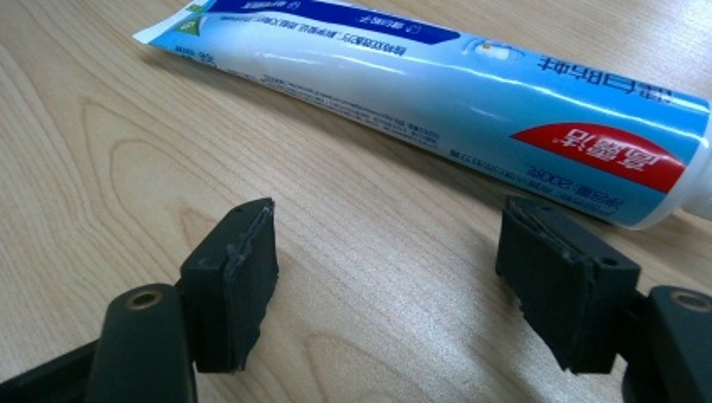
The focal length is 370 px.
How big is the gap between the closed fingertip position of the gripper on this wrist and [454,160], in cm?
3.0

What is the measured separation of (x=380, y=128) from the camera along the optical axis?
123mm

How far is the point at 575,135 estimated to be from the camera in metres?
0.09

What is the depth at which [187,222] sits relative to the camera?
0.12m

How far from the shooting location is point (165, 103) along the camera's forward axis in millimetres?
142

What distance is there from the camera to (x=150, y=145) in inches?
5.19

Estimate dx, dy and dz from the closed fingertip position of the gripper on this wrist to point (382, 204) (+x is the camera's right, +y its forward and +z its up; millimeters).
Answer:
(0, 6, 6)

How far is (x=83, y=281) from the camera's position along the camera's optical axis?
0.11 meters

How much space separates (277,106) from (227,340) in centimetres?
9.7

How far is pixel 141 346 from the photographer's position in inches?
2.02

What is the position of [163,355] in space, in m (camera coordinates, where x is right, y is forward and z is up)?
(-0.026, 0.050, -0.021)

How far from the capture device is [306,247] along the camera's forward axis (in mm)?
111

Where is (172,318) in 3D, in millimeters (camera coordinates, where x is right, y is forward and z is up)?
(-29, 57, -18)

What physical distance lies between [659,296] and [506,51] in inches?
2.88

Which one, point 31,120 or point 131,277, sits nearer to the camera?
point 131,277

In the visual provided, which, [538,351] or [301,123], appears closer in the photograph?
[538,351]

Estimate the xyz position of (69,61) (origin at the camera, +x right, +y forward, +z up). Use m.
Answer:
(-0.123, 0.156, 0.060)

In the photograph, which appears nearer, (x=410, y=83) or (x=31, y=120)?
(x=410, y=83)

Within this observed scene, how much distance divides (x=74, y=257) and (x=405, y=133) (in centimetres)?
10.9

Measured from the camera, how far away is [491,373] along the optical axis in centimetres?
9.3

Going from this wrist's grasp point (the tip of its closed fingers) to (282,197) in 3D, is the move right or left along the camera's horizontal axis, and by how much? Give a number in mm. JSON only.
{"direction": "left", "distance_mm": 33}

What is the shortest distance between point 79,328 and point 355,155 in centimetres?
9.6

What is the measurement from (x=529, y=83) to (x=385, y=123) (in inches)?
1.69

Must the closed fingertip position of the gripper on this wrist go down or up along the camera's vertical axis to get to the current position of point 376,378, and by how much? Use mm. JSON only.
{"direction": "down", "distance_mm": 39}

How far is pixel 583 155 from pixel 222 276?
90 mm
